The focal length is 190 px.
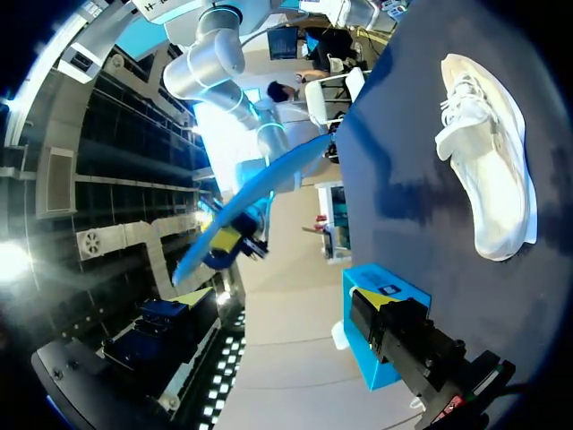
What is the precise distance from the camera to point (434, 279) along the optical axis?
318mm

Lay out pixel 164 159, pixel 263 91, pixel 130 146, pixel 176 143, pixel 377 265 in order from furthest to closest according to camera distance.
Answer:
pixel 176 143, pixel 164 159, pixel 130 146, pixel 263 91, pixel 377 265

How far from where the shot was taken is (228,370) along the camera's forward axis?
12.471ft

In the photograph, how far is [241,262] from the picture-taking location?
2.632m

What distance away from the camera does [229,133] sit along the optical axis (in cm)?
166.9

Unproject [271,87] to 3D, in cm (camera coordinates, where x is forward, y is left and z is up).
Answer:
(159.7, 13.3, 135.2)

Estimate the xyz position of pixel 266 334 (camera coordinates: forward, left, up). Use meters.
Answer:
(2.245, 0.251, -1.576)

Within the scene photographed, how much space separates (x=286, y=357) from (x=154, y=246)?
379.5 cm

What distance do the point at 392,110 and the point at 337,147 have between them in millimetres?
585

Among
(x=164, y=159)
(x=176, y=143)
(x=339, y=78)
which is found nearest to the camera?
(x=339, y=78)

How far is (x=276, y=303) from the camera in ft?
8.545

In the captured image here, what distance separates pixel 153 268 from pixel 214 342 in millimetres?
3018

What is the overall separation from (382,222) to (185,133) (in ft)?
21.384

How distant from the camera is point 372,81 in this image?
425 mm

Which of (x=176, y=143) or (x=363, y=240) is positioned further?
(x=176, y=143)

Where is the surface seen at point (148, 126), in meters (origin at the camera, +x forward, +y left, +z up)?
(3.712, 3.731, 2.531)

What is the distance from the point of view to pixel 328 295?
2.603m

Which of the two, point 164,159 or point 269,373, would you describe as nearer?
point 269,373

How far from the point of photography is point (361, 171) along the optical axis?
2.328 ft

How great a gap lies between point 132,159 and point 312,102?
4.342 metres

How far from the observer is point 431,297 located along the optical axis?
32.4cm

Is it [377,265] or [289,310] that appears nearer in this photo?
[377,265]

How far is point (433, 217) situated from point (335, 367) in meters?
2.053
